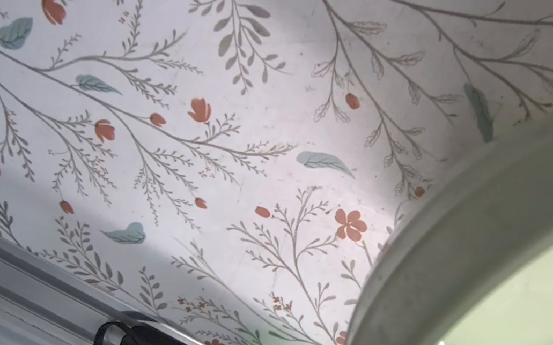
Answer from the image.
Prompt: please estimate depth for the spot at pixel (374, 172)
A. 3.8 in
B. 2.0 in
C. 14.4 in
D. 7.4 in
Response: D. 7.4 in

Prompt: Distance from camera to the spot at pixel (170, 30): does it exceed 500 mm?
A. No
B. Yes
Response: A. No

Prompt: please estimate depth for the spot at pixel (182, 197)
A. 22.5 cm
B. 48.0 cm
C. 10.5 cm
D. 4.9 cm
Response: A. 22.5 cm

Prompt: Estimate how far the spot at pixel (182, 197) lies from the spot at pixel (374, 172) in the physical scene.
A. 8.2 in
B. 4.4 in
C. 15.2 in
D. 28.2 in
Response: B. 4.4 in

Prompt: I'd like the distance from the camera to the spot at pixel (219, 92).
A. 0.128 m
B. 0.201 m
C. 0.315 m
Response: B. 0.201 m

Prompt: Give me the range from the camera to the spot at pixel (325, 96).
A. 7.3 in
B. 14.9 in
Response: A. 7.3 in

